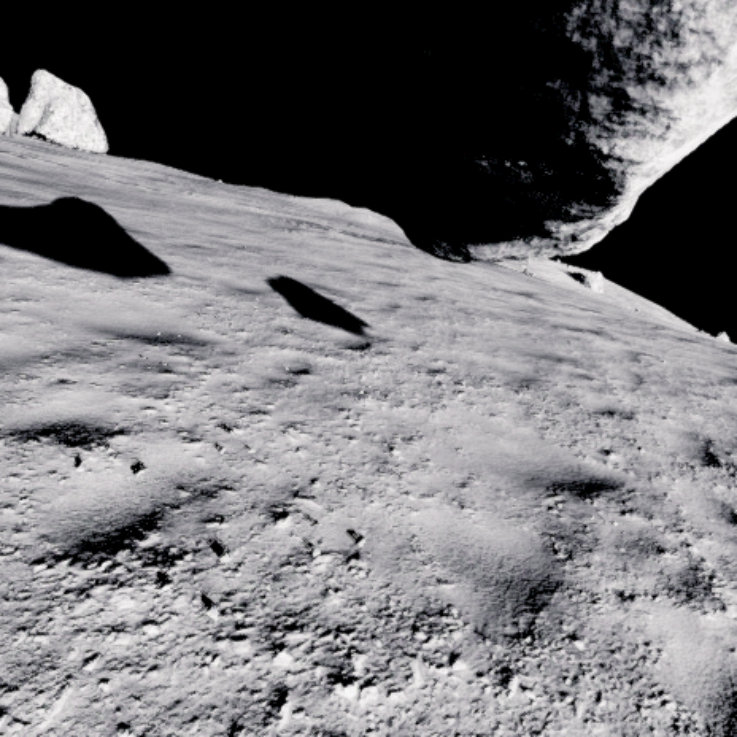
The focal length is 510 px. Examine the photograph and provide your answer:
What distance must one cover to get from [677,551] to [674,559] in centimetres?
14

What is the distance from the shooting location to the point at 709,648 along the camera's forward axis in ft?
9.27

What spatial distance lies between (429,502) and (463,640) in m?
1.12

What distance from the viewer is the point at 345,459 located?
3.77 meters

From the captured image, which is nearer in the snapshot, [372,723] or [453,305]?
[372,723]

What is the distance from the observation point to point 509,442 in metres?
4.76

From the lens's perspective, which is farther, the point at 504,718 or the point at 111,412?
the point at 111,412

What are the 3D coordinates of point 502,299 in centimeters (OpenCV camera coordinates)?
(330, -169, 1257)

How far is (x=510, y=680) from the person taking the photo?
2.32 m

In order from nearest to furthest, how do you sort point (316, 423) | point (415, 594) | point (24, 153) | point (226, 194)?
point (415, 594) → point (316, 423) → point (24, 153) → point (226, 194)

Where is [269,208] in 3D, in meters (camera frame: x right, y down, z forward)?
(-3.82, -6.11, 19.53)

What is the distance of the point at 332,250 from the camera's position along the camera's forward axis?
44.5 feet

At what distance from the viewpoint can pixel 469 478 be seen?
395cm

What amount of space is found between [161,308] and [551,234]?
5355 millimetres

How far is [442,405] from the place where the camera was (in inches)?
205

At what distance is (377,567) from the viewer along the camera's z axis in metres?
2.79

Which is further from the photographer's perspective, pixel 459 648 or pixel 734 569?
pixel 734 569

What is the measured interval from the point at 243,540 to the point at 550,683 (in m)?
1.65

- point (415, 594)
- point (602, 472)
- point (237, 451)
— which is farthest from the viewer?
point (602, 472)

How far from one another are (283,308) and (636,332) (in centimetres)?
955

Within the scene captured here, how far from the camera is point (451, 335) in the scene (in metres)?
8.00

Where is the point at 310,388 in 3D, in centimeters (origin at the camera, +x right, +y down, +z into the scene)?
(-55, 19, 483)

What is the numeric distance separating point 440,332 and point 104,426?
5.54 meters
